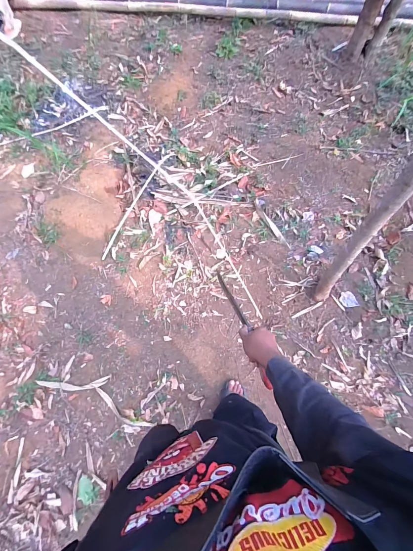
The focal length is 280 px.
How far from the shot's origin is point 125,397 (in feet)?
4.453

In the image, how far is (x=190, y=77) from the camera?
2.140 m

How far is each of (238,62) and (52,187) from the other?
1.732 metres

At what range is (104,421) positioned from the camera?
1330mm

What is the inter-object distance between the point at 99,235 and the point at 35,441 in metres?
1.081

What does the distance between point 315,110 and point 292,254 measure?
1212 mm

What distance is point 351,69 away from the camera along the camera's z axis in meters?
2.147

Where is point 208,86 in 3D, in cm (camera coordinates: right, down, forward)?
(1.7, -144.7, 212.1)

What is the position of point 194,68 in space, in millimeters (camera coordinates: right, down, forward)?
(-92, -1638, 2182)

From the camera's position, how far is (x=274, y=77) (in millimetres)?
2131

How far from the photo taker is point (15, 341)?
1468 millimetres

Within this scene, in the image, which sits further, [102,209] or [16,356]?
[102,209]

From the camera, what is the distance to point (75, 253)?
1623mm

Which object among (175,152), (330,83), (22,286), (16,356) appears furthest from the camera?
(330,83)

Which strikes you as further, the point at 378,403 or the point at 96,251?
the point at 96,251

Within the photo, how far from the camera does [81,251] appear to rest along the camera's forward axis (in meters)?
1.619

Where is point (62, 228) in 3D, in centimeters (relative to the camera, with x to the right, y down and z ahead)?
(-86.8, -28.1, 166.5)

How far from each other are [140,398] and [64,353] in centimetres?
46.8

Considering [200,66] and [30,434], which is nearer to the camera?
[30,434]

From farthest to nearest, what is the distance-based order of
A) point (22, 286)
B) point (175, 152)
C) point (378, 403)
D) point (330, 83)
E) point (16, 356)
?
point (330, 83)
point (175, 152)
point (22, 286)
point (16, 356)
point (378, 403)

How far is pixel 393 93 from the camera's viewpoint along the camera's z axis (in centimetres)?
201.1

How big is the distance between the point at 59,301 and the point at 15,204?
2.471 ft

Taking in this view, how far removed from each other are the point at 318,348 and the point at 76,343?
1.252 meters
